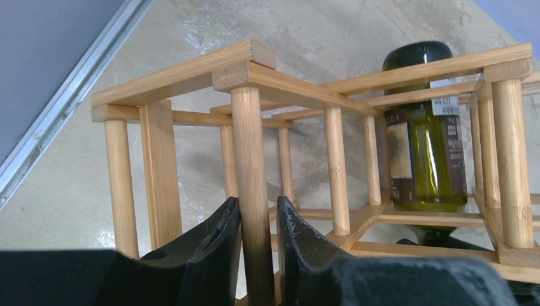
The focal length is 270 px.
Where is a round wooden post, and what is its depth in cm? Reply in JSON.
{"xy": [120, 183], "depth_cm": 17.0}
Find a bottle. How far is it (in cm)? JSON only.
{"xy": [424, 130], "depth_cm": 28.8}
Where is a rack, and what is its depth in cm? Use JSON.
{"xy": [235, 69], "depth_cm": 11.6}
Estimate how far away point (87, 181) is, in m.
0.310
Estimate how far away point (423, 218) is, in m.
0.272
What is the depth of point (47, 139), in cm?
30.8
